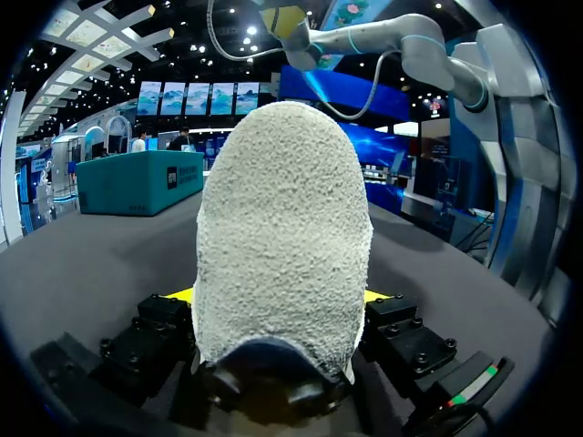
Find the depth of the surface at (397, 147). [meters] Its depth is about 2.238 meters.
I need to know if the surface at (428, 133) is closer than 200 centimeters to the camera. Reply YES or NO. NO.
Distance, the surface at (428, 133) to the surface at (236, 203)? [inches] I get 171.0 inches.
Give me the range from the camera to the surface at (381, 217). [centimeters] Maybe 44.8 centimeters.
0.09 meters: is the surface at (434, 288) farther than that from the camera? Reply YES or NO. YES.
